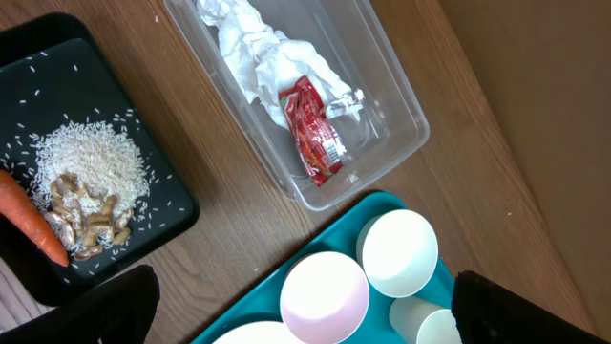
A gripper closing on the red wrapper needs an opening of about 0.05 metres.
Lengthwise, the red wrapper comes in at around 0.13 metres.
Of the two, the teal serving tray near (258, 307) and the black tray near (81, 92), the farther is the teal serving tray.
Relative to the camera, the carrot sits at a depth of 0.32 metres.
